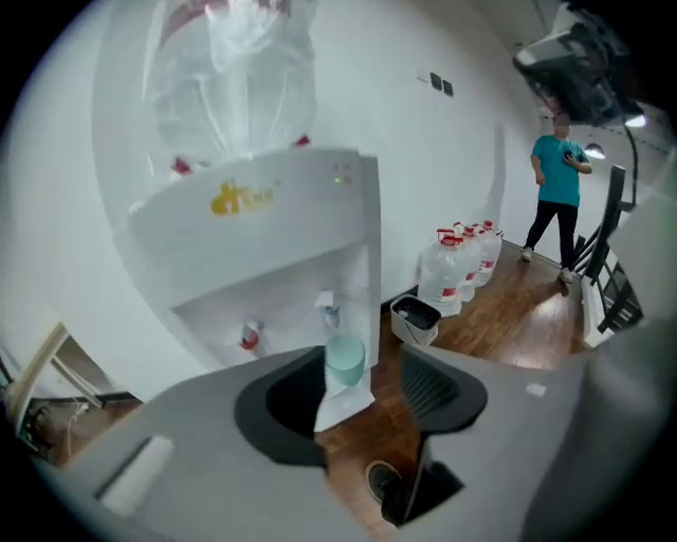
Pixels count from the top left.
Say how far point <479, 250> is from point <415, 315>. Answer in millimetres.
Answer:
That's roughly 650 millimetres.
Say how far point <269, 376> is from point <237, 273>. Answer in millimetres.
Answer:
That's roughly 105 millimetres.
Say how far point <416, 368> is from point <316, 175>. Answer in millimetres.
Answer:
That's roughly 173 millimetres.
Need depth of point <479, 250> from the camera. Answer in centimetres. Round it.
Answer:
Estimated at 89 centimetres.
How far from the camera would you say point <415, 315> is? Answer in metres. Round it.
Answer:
Point <415, 315> sits about 0.91 metres away.
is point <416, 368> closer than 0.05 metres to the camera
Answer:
No
